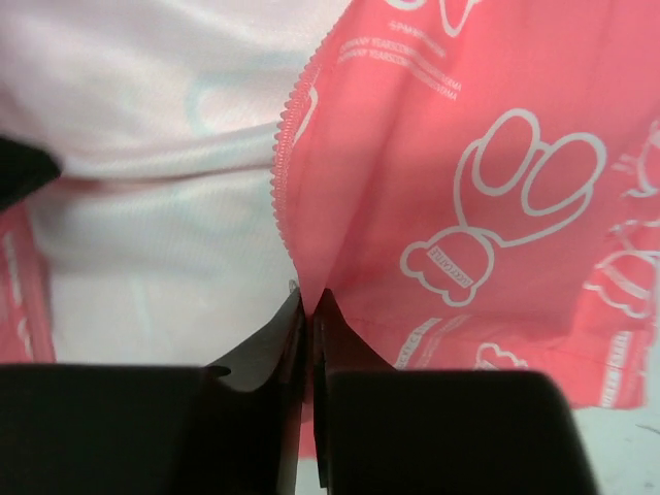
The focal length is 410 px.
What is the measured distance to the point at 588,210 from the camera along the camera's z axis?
0.570 feet

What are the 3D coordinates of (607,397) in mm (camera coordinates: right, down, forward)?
(138, 71, 198)

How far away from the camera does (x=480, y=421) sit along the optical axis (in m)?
0.03

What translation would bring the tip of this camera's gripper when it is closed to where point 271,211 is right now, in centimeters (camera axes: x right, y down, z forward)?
(-2.2, -3.7, 4.5)

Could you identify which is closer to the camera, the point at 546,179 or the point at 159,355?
the point at 546,179

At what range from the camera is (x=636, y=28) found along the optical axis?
0.514ft

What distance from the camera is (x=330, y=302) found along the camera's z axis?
0.416 ft

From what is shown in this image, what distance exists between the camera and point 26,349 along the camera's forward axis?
0.22 meters

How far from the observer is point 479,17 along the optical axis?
155mm

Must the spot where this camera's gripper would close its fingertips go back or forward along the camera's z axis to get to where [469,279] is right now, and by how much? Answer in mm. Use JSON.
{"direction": "forward", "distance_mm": 30}

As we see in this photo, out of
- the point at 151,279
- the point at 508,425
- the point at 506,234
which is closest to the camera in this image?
the point at 508,425

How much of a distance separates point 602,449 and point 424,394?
0.26 metres

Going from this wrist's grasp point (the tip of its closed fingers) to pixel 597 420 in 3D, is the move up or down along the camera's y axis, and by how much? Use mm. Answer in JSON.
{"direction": "down", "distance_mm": 73}

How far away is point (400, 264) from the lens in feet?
0.58

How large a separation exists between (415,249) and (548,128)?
0.07 metres

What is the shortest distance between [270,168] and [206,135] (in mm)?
33

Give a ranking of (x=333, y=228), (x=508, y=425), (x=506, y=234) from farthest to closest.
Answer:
(x=506, y=234) > (x=333, y=228) > (x=508, y=425)

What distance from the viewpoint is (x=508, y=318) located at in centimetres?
18.8

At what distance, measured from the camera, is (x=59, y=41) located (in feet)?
0.57

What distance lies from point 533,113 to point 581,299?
3.54 inches

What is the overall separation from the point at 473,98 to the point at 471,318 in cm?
9.6

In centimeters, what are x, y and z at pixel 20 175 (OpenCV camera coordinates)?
(-11.9, -3.0, 15.3)

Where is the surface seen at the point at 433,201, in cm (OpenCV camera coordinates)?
(4.3, -2.2, 17.0)

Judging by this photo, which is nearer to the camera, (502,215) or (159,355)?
(502,215)

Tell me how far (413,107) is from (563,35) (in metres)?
0.07

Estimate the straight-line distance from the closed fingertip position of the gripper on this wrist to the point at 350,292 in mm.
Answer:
34

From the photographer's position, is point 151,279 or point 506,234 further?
point 151,279
